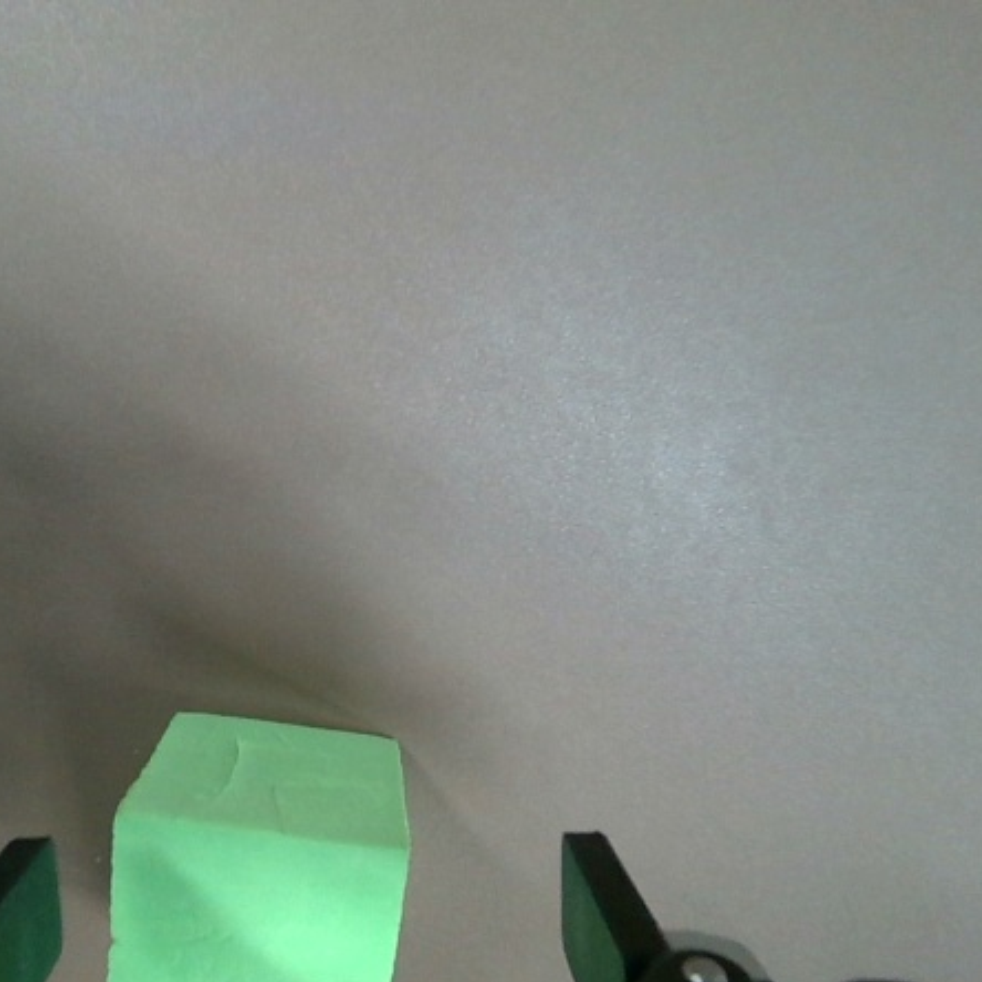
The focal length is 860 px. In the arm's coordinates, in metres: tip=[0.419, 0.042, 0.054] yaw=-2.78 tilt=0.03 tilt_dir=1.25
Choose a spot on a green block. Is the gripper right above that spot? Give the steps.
Green block: at (257, 907)
Where the gripper would land: (316, 811)
Error right in the picture ≈ -0.011 m
Error up in the picture ≈ -0.016 m
Picture right, in the arm's axes = (cos(yaw), sin(yaw)) = (cos(-2.78), sin(-2.78)) = (-0.935, -0.354)
Picture up, in the arm's axes = (-sin(yaw), cos(yaw)) = (0.354, -0.935)
Move = error right * picture right + error up * picture up = -0.011 * (-0.935, -0.354) + (-0.016) * (0.354, -0.935) = (0.005, 0.019) m
Goal = tip + move = (0.419, 0.042) + (0.005, 0.019) = (0.424, 0.061) m
Distance to move = sqrt(0.005^2 + 0.019^2) = 0.01965 m
Lined up (within 0.02 m)? 0.01965 < 0.02, so yes
